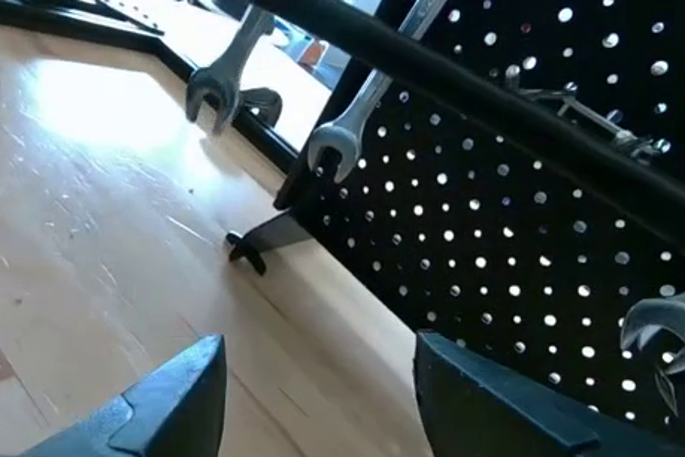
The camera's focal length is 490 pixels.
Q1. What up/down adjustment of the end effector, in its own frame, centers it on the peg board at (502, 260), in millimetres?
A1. down 40 millimeters

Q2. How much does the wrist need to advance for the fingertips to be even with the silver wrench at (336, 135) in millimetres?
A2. 156 millimeters

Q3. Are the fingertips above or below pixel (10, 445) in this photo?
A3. above

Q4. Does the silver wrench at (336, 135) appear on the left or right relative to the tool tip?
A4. right

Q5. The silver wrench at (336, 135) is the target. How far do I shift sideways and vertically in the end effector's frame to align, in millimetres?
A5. right 18 millimeters and up 34 millimeters

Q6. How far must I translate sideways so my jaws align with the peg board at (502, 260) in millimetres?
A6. right 123 millimeters

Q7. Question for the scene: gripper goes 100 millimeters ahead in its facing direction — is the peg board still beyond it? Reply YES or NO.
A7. YES

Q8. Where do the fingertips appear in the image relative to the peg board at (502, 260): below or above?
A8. below

